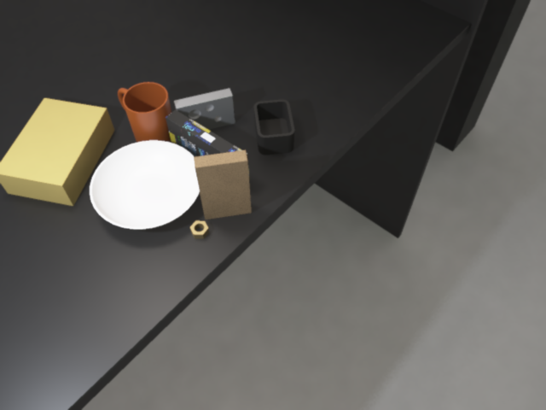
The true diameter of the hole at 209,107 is 16 millimeters.
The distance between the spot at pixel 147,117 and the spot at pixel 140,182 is 113 millimeters.
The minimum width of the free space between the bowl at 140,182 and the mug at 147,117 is 12 millimeters.
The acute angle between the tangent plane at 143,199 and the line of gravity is 90 deg.
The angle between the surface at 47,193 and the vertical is 0 deg.
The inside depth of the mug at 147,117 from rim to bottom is 92 millimeters.
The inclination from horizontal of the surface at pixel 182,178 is 31 deg.
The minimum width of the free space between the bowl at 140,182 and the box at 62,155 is 29 millimeters.
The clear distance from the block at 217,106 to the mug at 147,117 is 8 millimeters.
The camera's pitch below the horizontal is 55 deg.
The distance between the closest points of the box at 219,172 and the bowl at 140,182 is 6 millimeters.
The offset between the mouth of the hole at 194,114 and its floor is 6 millimeters.
